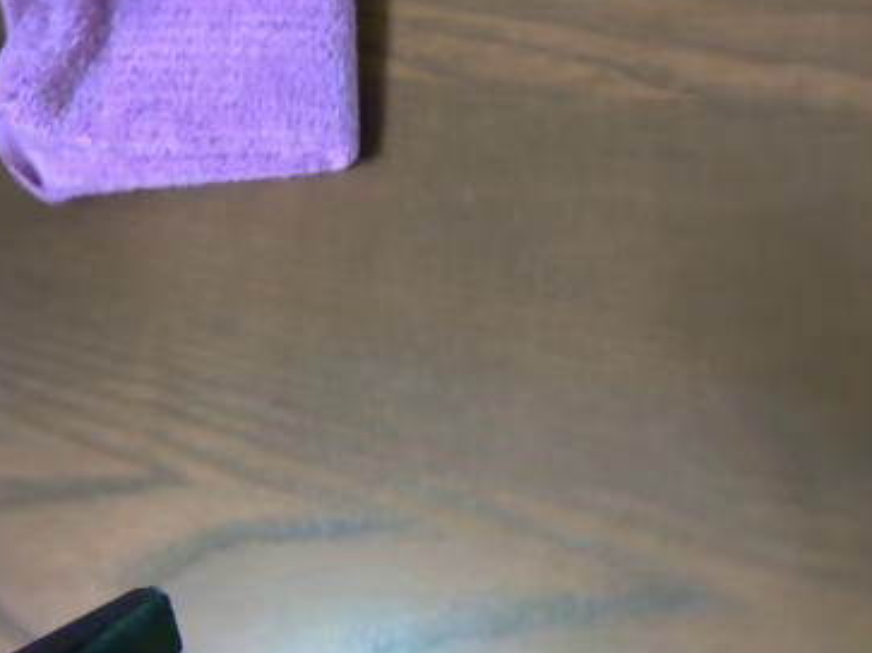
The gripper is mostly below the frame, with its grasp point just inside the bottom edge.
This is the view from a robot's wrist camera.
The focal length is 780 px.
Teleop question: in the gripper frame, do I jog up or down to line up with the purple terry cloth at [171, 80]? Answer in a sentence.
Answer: To aim directly at the purple terry cloth at [171, 80], the end effector must shift, in its own frame, up.
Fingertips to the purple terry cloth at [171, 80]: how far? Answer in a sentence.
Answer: The purple terry cloth at [171, 80] lies roughly 28.9 centimeters from the fingertips.
